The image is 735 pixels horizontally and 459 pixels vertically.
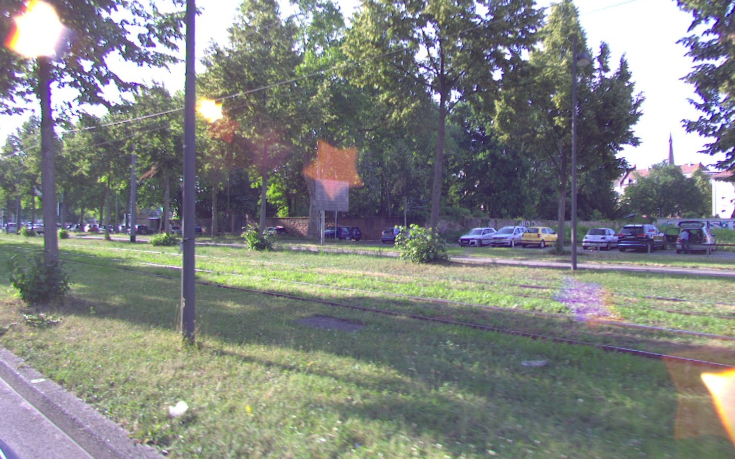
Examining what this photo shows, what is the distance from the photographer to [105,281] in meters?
12.5

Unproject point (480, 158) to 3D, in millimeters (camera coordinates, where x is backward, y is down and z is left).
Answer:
(-66189, -9445, -15425)

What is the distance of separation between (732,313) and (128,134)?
1169 inches

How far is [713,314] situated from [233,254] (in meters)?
19.1

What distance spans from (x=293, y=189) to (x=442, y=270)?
4221 centimetres

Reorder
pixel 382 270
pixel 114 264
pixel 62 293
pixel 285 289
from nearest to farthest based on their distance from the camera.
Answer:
pixel 62 293, pixel 285 289, pixel 382 270, pixel 114 264

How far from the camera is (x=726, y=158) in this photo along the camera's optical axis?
815 inches

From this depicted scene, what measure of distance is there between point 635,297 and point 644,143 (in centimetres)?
1683

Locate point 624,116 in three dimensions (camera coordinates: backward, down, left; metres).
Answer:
(-20.77, -4.76, -11.22)

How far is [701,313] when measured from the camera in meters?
7.61

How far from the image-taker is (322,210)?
34083 millimetres

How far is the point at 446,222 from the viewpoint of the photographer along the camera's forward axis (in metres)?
51.3

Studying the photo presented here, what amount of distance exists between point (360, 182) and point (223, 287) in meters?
46.9

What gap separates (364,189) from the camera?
190 ft

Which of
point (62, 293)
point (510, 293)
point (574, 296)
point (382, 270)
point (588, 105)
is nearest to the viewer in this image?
point (62, 293)

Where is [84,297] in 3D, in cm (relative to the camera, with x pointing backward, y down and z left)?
(-937, 119, 515)

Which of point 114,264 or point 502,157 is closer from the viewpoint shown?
point 114,264

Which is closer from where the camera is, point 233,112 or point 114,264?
point 114,264

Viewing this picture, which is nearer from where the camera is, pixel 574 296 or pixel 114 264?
pixel 574 296

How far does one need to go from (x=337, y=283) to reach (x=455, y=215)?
41.6 metres

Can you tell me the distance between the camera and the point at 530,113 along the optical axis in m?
17.5

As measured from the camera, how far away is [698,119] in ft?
66.9

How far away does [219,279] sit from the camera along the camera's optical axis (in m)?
12.9
